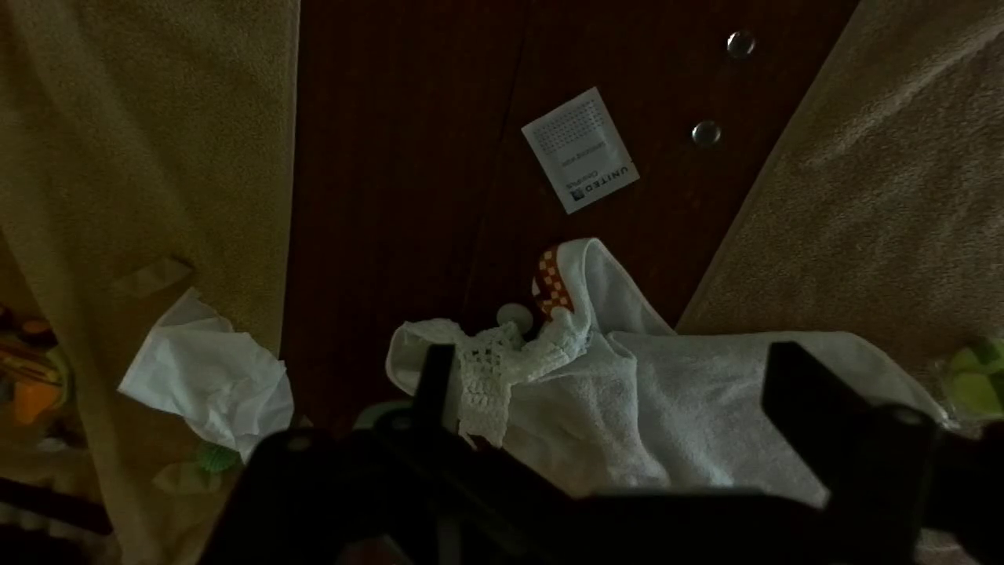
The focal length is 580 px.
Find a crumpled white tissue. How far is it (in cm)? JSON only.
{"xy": [212, 376], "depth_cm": 52.6}
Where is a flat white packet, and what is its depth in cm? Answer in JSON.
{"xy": [580, 150], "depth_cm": 45.0}
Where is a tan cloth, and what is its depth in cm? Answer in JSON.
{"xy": [887, 195], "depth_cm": 44.5}
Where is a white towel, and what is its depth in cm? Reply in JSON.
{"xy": [683, 405], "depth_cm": 53.0}
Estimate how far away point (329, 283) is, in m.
0.52
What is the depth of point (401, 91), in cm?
44.0
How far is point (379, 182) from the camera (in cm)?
47.5
